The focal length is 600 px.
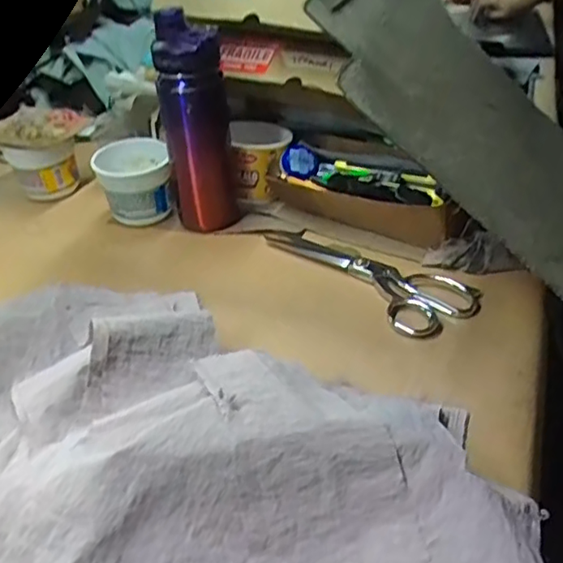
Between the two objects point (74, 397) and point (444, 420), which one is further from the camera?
point (444, 420)

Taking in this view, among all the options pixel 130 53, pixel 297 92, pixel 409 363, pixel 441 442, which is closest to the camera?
pixel 441 442

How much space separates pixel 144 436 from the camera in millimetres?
329

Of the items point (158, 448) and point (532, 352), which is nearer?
point (158, 448)

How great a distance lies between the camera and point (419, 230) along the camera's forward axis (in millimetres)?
624

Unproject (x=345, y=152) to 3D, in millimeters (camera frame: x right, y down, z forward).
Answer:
(79, -158, 732)

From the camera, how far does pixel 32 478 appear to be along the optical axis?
329mm

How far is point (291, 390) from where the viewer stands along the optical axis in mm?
395

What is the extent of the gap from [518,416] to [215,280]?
337mm

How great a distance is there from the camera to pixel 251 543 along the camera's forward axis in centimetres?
32.5

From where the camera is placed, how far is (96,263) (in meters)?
0.70

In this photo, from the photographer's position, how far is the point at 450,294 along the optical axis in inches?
22.39

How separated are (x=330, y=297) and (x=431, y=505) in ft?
0.89

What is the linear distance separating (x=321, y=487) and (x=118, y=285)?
1.329ft

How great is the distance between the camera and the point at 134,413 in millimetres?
370

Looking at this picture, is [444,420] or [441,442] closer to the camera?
[441,442]

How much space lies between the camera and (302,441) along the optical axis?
348mm

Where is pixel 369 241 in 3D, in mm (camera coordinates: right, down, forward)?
(96, -44, 653)

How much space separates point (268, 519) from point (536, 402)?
9.64 inches

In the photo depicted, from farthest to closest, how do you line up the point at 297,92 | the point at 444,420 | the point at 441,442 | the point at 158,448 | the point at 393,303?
1. the point at 297,92
2. the point at 393,303
3. the point at 444,420
4. the point at 441,442
5. the point at 158,448

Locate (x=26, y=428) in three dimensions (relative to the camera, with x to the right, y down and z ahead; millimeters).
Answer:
(-161, 93, 379)

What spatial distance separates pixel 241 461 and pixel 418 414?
0.448 feet

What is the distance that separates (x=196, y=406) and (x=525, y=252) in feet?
1.16
